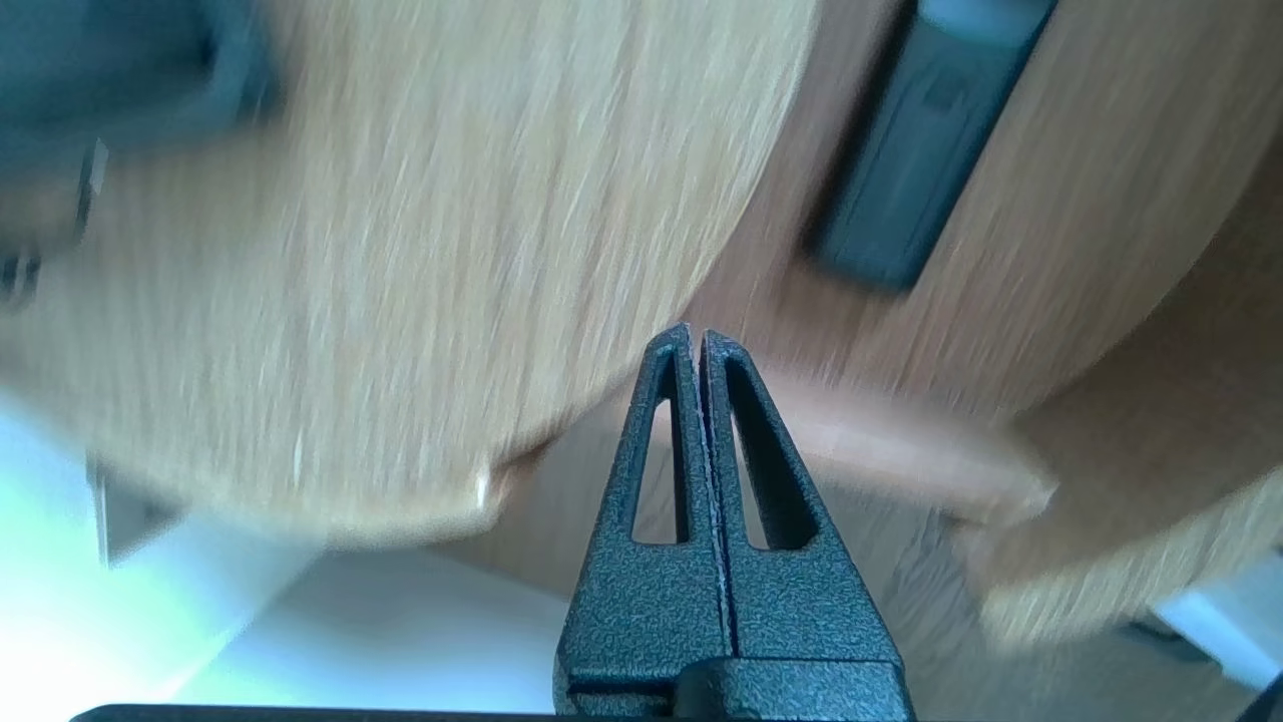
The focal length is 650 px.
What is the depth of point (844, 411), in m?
0.269
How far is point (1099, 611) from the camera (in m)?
0.202
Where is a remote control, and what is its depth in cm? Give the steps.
Pixel: (916, 169)
Opposite edges: (870, 100), (978, 155)
Span in the image = √((978 − 870)² + (155 − 100)²) = 121 px
Physical span ≈ 4.4 cm
Distance = focal length × physical span / span in the image = 650 × 4.4 / 121 = 23.6 cm
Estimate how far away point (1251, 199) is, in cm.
24.0
